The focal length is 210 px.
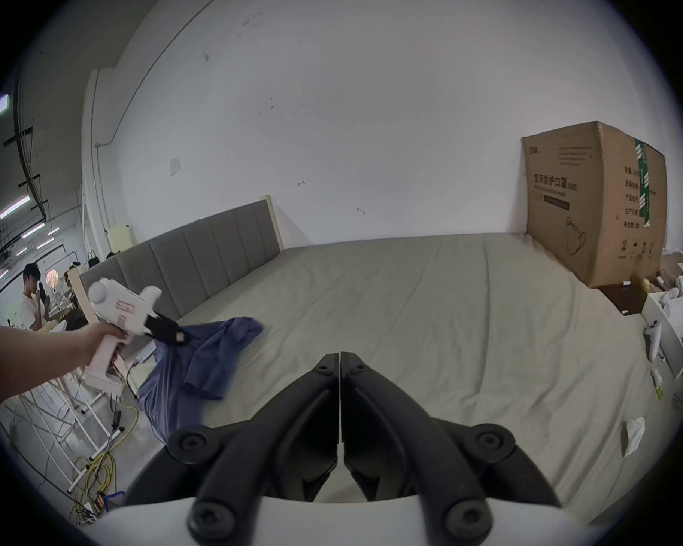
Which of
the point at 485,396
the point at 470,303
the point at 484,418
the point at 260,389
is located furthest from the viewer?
the point at 470,303

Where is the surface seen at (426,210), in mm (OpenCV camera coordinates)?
(439, -319, 1008)

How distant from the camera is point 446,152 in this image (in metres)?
0.844

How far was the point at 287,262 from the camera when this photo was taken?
1106mm

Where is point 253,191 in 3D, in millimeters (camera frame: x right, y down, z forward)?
(-606, -560, 1318)

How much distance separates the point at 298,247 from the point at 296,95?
0.961 meters

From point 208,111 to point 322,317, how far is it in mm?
1806

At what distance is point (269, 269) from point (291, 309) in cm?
49.6

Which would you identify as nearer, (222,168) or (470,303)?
(470,303)

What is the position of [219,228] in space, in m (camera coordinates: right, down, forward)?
(-0.604, -0.216, 0.924)

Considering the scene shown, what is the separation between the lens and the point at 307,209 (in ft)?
4.080

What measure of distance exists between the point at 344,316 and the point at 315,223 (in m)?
0.842

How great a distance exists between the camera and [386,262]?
0.831m

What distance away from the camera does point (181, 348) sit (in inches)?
14.53

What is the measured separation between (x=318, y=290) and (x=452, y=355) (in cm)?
48.7

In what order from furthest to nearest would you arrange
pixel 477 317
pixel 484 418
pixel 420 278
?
pixel 420 278 > pixel 477 317 > pixel 484 418

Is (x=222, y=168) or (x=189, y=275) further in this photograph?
(x=222, y=168)

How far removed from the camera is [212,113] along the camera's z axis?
3.703 feet

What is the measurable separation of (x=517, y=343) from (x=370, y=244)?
83.5 cm

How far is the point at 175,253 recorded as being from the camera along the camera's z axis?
27.90 inches

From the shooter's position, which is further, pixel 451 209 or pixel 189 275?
pixel 451 209

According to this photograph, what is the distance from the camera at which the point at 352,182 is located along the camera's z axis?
3.542ft

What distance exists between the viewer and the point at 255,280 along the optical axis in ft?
3.105
